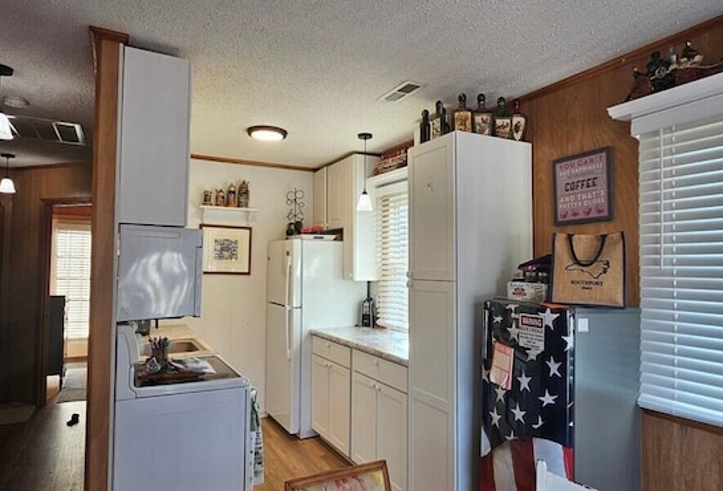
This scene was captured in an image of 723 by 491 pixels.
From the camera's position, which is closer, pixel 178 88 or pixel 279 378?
pixel 178 88

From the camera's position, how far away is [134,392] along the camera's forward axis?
6.52 feet

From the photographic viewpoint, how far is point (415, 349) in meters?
2.77

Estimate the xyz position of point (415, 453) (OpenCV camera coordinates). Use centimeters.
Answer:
(31, 117, 272)

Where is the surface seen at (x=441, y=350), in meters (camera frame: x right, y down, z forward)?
(0.42, 0.56, 2.56)

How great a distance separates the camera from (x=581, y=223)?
2.45m

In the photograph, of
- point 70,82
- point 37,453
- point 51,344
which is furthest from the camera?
point 51,344

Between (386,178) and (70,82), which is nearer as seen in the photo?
(70,82)

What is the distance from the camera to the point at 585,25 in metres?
1.98

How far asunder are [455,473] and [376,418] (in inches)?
33.3

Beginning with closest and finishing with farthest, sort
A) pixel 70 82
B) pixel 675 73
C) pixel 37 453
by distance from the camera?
pixel 675 73, pixel 70 82, pixel 37 453

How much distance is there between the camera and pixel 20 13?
6.10 ft

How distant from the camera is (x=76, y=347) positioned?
22.6ft

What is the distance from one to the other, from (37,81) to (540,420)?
3.03m

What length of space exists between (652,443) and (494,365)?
28.5 inches

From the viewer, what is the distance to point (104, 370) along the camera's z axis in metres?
1.94

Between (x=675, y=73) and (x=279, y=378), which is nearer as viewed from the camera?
(x=675, y=73)

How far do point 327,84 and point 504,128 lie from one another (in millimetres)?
1011

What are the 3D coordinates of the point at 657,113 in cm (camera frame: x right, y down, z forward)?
(123, -55, 204)

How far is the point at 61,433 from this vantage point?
4.14m

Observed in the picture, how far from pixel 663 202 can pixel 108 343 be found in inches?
95.3

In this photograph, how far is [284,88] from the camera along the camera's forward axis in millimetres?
2622

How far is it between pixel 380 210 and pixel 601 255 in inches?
89.2
